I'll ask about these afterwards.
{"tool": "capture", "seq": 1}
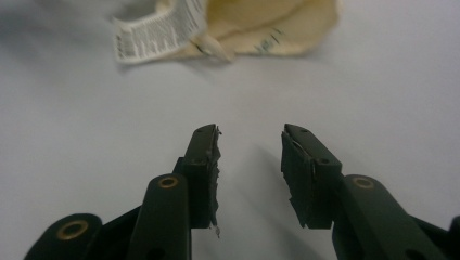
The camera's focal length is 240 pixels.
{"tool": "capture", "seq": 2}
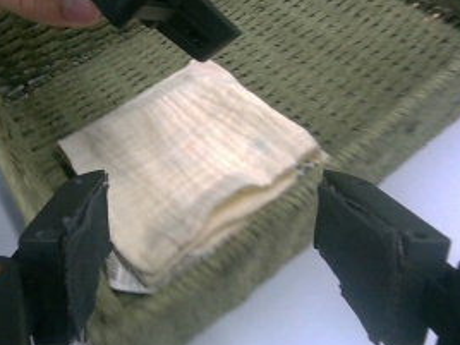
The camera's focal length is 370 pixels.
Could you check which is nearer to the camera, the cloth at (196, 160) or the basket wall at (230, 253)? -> The basket wall.
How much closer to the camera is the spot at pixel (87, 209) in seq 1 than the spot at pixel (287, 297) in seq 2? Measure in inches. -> 3.9 in.
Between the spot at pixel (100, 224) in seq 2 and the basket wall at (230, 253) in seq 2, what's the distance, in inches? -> 2.3 in.
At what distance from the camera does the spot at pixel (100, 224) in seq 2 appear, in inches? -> 3.5 in.
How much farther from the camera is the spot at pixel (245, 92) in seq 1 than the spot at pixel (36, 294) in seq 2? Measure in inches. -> 3.7 in.
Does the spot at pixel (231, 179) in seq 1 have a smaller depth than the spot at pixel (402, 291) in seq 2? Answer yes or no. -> No.
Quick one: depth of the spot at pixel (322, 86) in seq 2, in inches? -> 12.4 in.
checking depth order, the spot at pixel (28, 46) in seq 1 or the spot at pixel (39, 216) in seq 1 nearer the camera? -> The spot at pixel (39, 216) in seq 1.
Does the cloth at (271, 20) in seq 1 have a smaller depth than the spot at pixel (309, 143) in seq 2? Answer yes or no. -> Yes.
